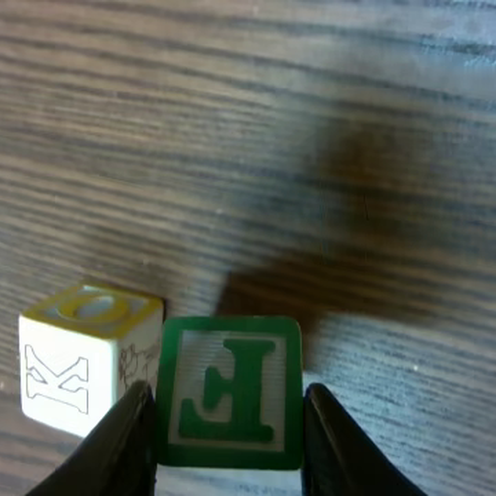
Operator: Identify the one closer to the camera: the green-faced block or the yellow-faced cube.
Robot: green-faced block
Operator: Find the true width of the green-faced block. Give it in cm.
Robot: 3
